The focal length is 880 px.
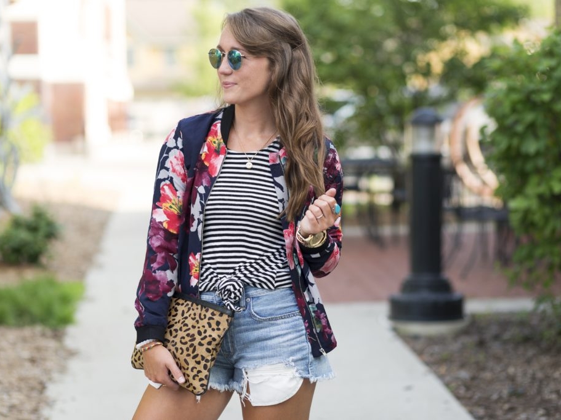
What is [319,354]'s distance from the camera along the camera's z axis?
2638 mm

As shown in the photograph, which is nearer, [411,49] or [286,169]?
[286,169]

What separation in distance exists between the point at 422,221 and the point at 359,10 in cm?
600

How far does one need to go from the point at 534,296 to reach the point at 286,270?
5402 millimetres

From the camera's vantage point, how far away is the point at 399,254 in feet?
33.6

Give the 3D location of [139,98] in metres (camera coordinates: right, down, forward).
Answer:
(-10.10, -7.98, 63.01)

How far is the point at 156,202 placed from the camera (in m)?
2.57

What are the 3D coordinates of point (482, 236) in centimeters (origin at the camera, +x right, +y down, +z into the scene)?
(226, 30, 989)

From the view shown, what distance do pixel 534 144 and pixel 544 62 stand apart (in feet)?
1.54

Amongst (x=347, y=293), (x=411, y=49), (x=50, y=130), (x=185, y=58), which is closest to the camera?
(x=347, y=293)

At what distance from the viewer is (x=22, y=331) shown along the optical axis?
5.91 m

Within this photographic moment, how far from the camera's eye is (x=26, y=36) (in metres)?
26.5

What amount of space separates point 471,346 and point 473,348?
0.05 meters

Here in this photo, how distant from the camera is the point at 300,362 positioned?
2587 millimetres

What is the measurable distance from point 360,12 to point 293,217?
9.83 metres

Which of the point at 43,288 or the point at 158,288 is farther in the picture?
the point at 43,288

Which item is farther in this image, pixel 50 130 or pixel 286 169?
pixel 50 130

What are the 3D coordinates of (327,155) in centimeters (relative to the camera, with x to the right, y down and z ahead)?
(14, -17, 270)

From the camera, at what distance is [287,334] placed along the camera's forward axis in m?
2.58

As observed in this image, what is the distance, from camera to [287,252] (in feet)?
8.45

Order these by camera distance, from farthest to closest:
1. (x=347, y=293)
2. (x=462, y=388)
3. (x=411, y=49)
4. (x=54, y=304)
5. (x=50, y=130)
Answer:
(x=50, y=130) > (x=411, y=49) > (x=347, y=293) > (x=54, y=304) > (x=462, y=388)

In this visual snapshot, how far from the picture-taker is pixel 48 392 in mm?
4837

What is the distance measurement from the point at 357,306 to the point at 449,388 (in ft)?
7.35
